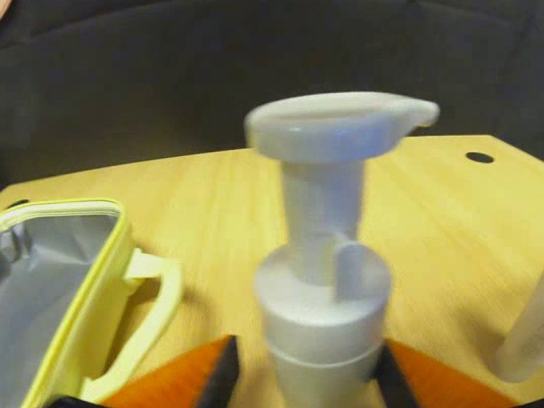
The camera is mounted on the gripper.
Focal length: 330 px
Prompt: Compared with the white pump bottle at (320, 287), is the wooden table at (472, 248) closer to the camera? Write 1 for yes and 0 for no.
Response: 0

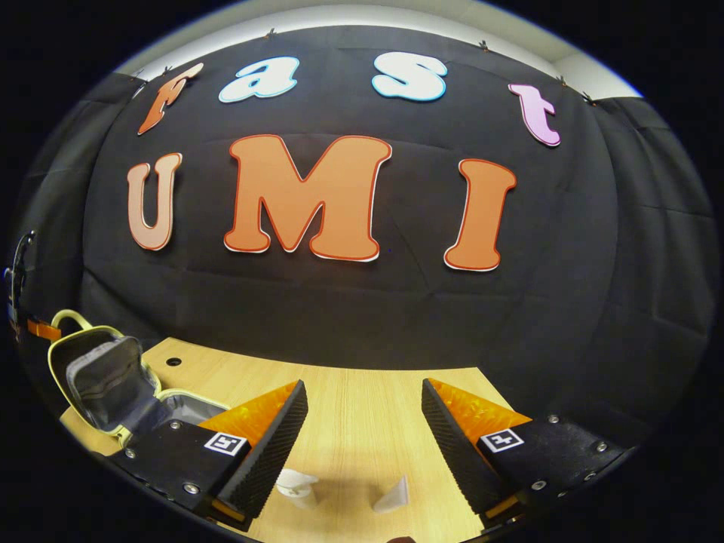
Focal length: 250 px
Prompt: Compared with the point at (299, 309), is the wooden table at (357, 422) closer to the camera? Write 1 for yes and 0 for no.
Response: 1

